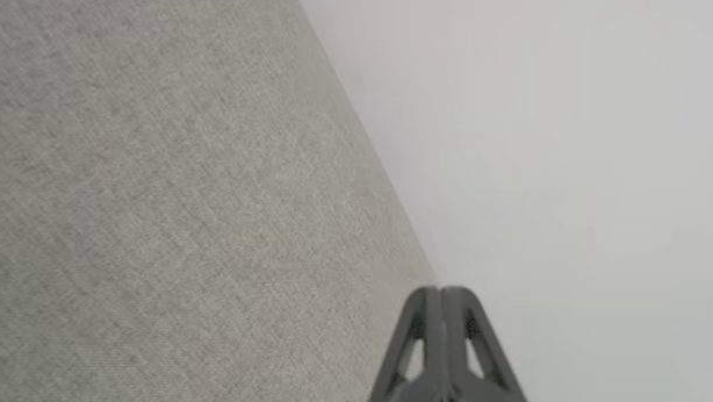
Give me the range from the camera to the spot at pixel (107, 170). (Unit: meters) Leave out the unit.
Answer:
0.205
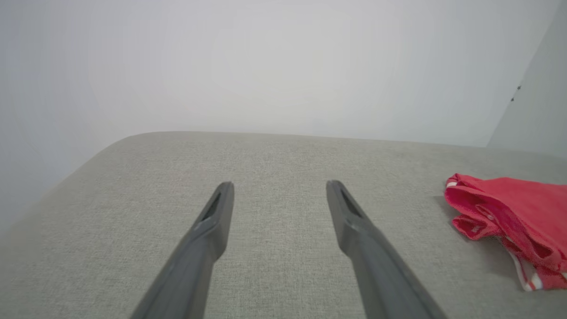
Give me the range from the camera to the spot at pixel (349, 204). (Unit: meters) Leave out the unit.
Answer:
0.092
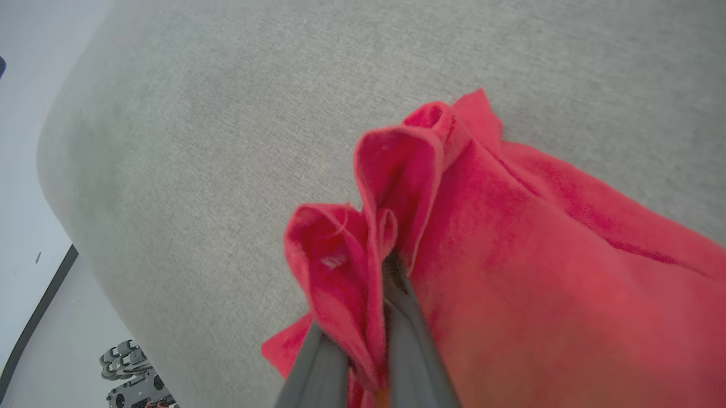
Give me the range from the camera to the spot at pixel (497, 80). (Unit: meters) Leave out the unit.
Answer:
0.147
